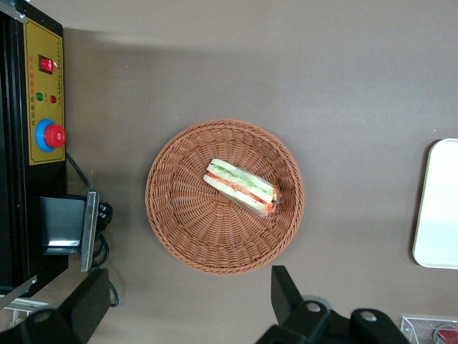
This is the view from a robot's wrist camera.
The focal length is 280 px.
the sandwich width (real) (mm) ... 54
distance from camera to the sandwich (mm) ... 467
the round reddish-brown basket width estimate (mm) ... 294
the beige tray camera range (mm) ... 563
